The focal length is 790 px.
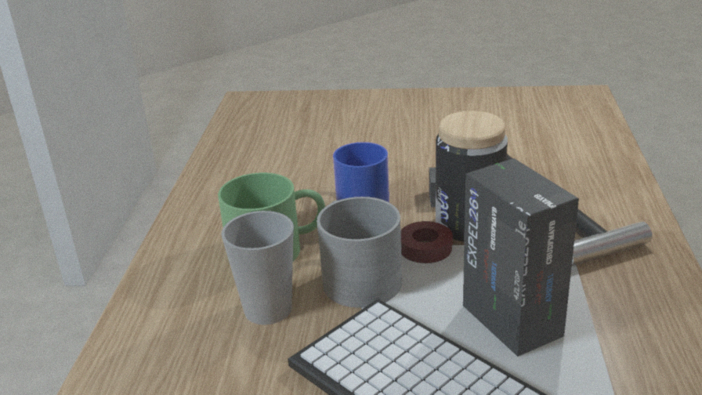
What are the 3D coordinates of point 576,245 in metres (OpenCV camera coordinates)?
(0.258, 0.055, 0.905)

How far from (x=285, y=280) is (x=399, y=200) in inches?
11.15

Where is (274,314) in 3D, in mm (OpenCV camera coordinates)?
(-82, 126, 850)

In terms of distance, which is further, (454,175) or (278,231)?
(454,175)

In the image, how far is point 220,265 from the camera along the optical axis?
0.958 meters

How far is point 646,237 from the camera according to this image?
3.050 feet

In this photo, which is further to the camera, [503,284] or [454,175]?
[454,175]

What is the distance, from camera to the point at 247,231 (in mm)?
860

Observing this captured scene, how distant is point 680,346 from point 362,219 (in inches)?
14.27

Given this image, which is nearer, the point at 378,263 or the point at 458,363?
the point at 458,363

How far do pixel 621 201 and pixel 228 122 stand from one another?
64.0 centimetres

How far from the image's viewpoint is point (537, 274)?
746 mm

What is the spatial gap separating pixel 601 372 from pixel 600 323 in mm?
78

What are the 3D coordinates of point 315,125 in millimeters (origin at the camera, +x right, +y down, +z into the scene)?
(-58, -117, 1289)

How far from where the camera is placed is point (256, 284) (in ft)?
2.695

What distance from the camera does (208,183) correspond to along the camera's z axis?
3.734ft

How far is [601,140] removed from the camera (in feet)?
3.902

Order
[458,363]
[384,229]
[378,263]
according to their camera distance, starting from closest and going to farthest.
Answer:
[458,363] → [378,263] → [384,229]

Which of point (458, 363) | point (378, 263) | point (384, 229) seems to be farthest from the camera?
point (384, 229)

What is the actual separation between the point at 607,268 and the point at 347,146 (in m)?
0.356

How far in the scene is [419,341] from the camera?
0.794m

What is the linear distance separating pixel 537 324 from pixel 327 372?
21.1 cm

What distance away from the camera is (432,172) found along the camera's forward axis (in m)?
1.055
